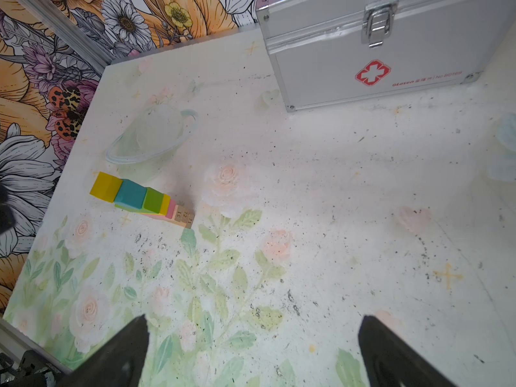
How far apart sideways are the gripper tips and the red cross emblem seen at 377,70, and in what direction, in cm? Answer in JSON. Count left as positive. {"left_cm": -16.4}
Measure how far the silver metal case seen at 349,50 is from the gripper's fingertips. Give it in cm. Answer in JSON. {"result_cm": 30.5}
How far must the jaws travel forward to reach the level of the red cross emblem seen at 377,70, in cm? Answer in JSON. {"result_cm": 26.3}
